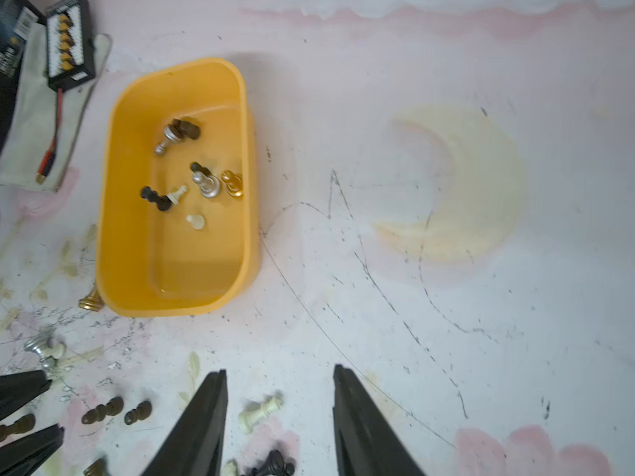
The black pawn at x=147, y=193 is located 27.6 cm from the end effector's fingertips.
